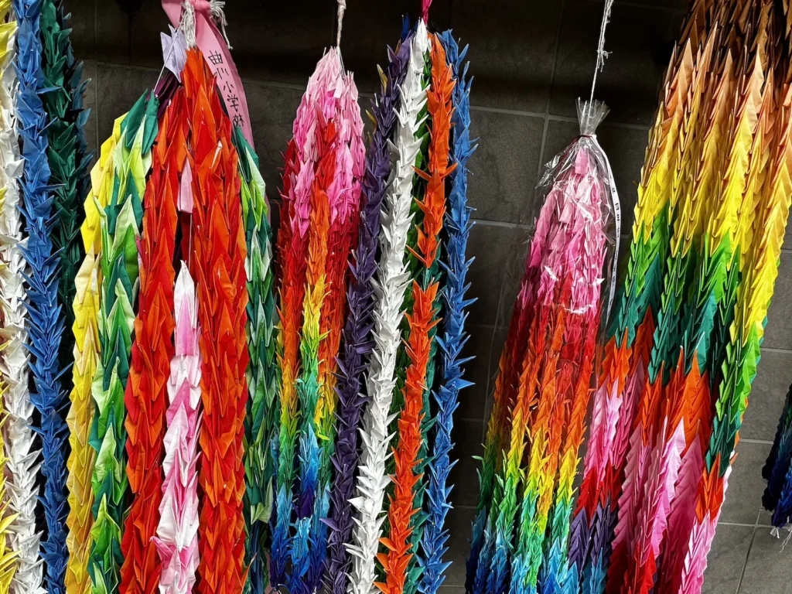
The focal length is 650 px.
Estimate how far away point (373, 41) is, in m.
1.212
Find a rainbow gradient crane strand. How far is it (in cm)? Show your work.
Pixel: (294, 291)
Endpoints: (274, 585), (326, 54)
Size in the image = sqrt((326 - 274)**2 + (585 - 54)**2) = 534 px
Actual size ~ 86.0 cm
Distance = focal length * actual size / size in the image = 650 * 86.0 / 534 = 104.7 cm
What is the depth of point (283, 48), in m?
1.200
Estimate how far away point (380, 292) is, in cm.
100.3
